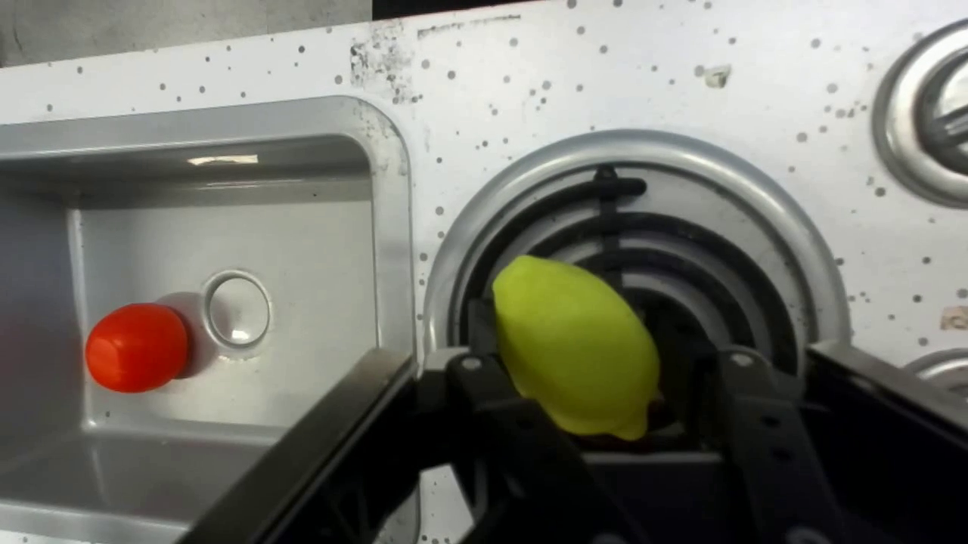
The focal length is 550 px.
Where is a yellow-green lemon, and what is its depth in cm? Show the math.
Location: (575, 344)
Edges: (495, 279), (647, 411)
Size in the image = sqrt((647 - 495)^2 + (411 - 279)^2) = 201 px
Physical size ≈ 5.6 cm
Distance from the camera = focal length * physical size / size in the image = 550 * 5.6 / 201 = 15.3 cm
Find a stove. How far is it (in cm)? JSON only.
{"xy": [640, 144], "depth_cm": 17.4}
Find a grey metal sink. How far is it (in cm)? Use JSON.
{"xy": [392, 220], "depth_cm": 20.0}
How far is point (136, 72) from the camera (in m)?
0.226
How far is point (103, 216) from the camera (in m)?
0.318
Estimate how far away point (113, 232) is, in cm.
31.8
